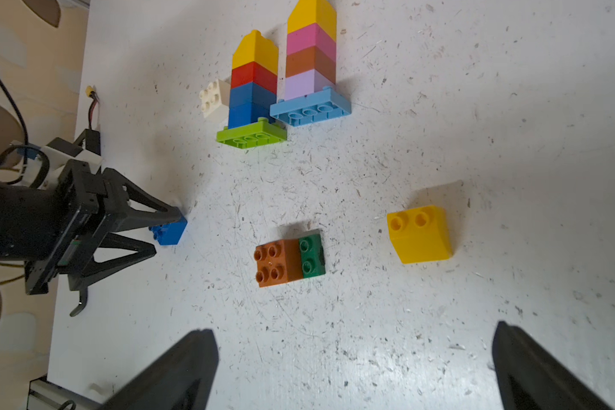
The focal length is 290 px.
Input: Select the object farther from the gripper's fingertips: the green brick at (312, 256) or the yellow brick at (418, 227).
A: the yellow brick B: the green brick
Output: B
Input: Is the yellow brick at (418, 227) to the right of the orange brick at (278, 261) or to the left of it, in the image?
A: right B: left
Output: A
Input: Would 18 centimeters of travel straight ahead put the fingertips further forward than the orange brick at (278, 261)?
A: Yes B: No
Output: A
